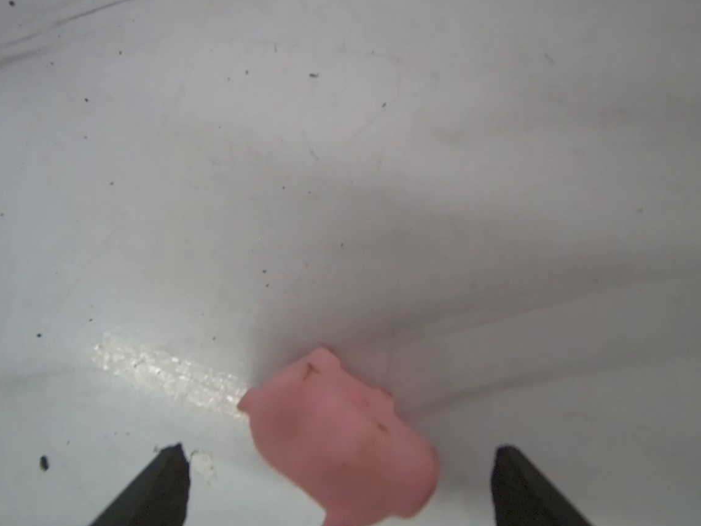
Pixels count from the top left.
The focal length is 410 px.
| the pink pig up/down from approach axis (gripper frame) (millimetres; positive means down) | -9 |
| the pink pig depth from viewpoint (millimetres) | 91 |
